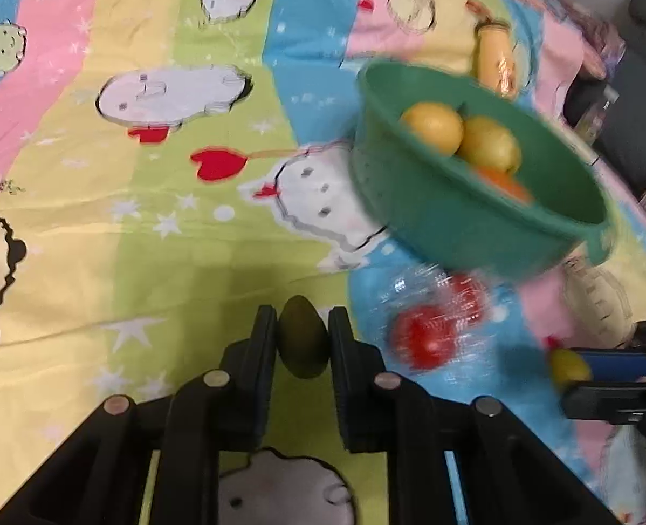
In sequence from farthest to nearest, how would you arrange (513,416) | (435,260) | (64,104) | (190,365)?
(64,104), (435,260), (190,365), (513,416)

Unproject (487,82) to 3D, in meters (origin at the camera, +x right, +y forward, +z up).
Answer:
(0.280, 0.441, 0.290)

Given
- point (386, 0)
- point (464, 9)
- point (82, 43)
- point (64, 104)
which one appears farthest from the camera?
point (464, 9)

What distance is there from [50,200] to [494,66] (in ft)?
1.981

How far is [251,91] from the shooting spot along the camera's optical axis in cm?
30.0

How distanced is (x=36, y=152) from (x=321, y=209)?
24.6cm

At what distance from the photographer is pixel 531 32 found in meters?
0.471

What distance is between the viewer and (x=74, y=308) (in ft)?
0.439

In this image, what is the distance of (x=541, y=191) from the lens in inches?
9.91

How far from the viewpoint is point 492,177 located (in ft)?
0.637

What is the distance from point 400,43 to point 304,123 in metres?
0.278

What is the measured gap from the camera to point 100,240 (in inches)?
6.33

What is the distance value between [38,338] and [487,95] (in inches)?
15.29

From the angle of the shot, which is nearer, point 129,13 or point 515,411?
point 515,411

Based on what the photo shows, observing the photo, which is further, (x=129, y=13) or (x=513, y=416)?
(x=129, y=13)

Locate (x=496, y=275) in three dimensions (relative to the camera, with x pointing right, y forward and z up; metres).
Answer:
(0.099, 0.171, -0.009)

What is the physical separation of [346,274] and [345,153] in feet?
0.390

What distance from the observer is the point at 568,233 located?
5.03 inches

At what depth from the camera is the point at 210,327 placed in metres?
0.149

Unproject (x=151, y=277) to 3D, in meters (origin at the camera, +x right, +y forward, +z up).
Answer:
(-0.090, 0.157, -0.009)

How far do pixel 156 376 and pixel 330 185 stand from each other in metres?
0.166

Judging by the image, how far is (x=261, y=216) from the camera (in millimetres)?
199
